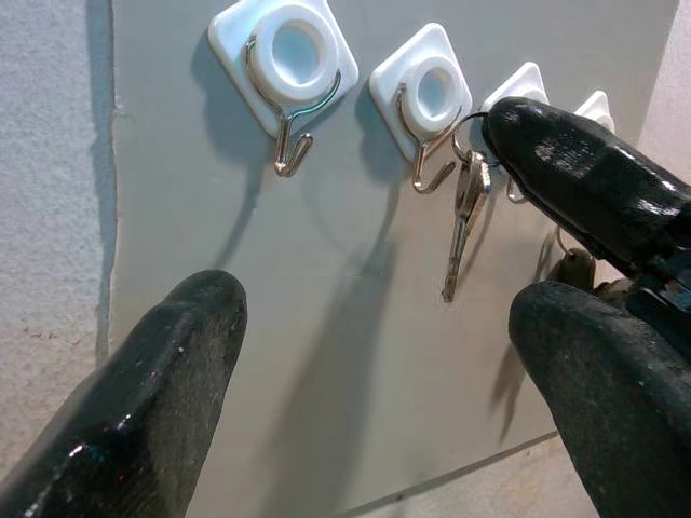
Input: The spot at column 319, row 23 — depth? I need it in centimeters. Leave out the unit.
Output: 13.9
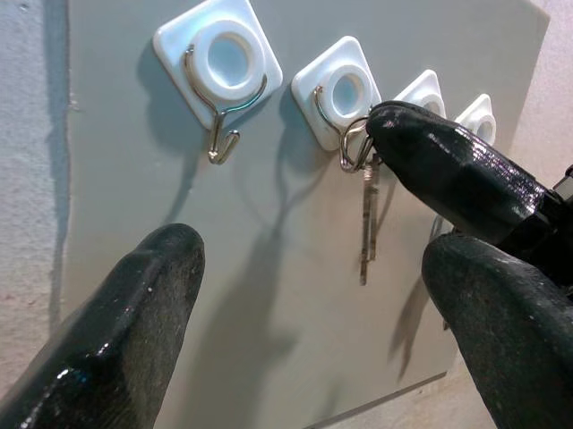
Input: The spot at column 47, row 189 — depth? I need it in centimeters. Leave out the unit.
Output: 12.0
